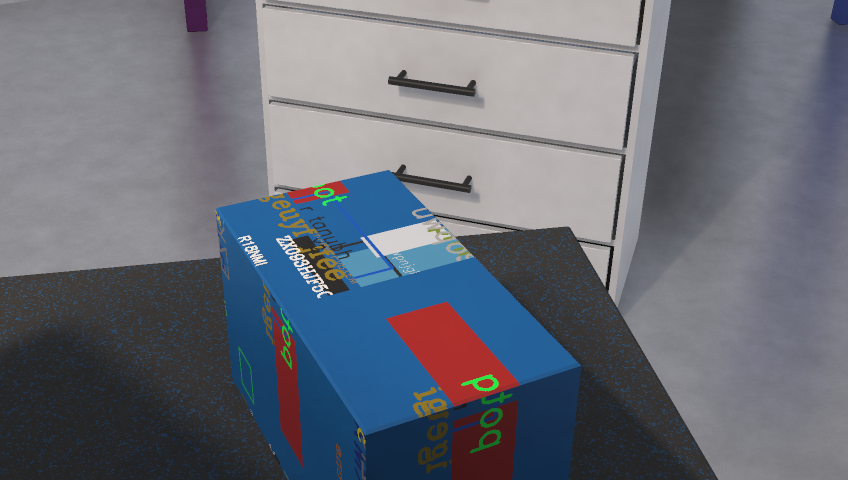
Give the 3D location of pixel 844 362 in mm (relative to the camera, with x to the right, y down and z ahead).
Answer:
(584, 170, 1515)

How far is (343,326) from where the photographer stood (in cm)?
32.3

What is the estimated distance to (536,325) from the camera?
0.325m

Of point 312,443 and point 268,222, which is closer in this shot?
point 312,443

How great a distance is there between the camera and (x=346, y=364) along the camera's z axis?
12.12 inches

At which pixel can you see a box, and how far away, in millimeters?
[386, 343], 316 millimeters

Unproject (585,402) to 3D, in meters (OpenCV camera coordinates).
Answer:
(0.061, 0.062, 0.414)

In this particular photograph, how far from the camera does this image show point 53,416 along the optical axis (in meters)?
0.403

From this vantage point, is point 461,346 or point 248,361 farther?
point 248,361

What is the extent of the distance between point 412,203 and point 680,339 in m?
1.236

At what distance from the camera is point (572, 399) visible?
316 mm

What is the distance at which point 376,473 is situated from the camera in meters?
0.293

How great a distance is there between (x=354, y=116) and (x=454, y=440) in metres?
1.236

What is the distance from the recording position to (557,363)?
310 mm

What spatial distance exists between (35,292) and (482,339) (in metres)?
0.239

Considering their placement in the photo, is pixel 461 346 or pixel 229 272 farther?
pixel 229 272

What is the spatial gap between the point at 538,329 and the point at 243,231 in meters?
0.109

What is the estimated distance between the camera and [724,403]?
143.7 centimetres
